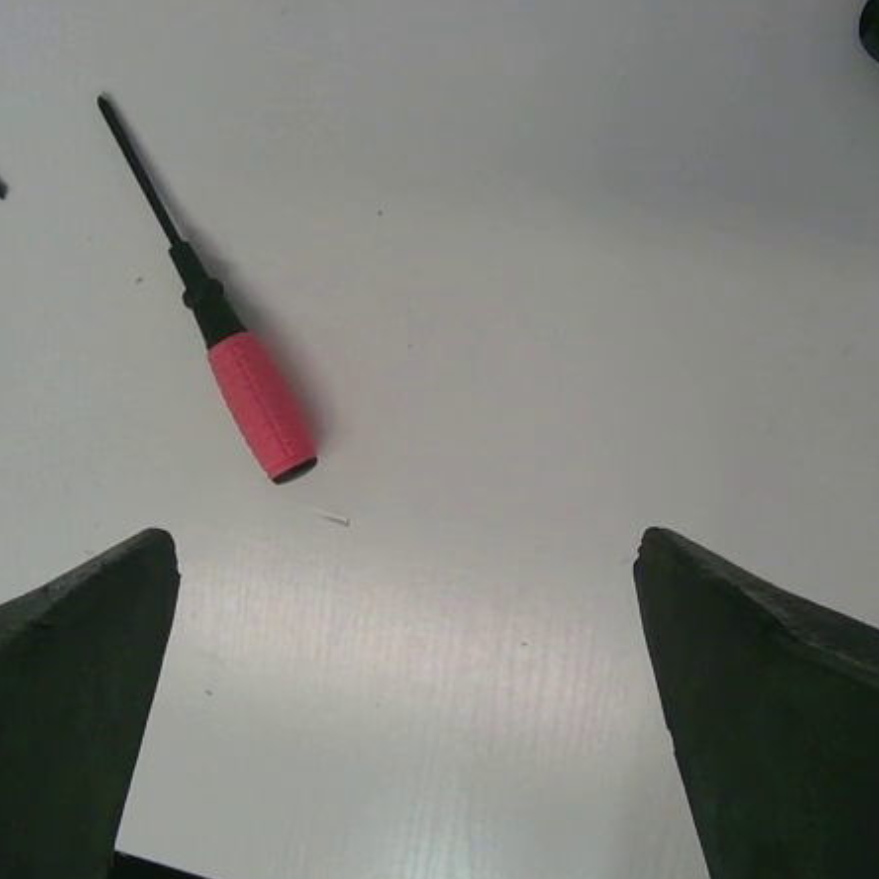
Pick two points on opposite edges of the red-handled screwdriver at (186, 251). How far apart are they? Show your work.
True size ≈ 15.8 cm
Edges: (112, 103), (298, 475)
Size in pixels = √((298 − 112)² + (475 − 103)²) = 416 px
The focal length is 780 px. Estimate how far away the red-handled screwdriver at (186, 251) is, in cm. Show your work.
Depth = focal length × true size / size in pixels = 780 × 15.8 / 416 = 29.6 cm
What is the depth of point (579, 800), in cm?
29.3
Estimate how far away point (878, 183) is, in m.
0.234
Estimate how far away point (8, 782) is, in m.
0.086
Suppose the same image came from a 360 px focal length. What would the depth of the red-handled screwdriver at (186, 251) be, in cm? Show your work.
Depth = focal length × true size / size in pixels = 360 × 15.8 / 416 = 13.7 cm
